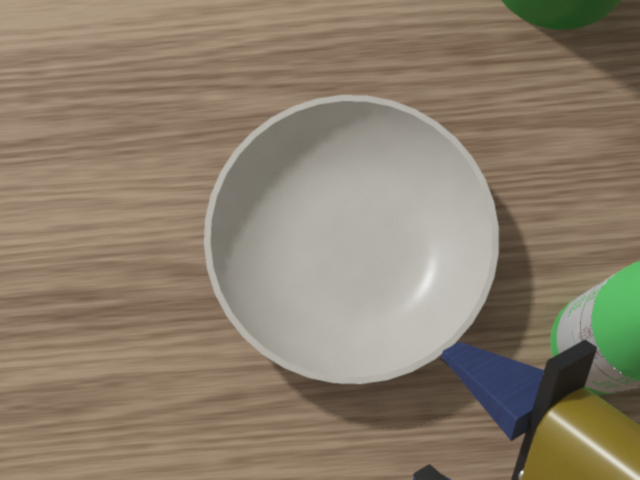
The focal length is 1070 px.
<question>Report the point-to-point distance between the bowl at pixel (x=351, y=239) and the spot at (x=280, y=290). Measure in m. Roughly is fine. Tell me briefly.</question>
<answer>Roughly 0.04m.</answer>
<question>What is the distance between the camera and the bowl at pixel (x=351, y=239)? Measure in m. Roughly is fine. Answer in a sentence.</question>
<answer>The bowl at pixel (x=351, y=239) sits about 0.52m away.</answer>
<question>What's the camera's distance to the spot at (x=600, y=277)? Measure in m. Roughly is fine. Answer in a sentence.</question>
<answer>Its depth is about 0.52m.</answer>
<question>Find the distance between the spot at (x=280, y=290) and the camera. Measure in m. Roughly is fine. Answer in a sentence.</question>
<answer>Its depth is about 0.52m.</answer>
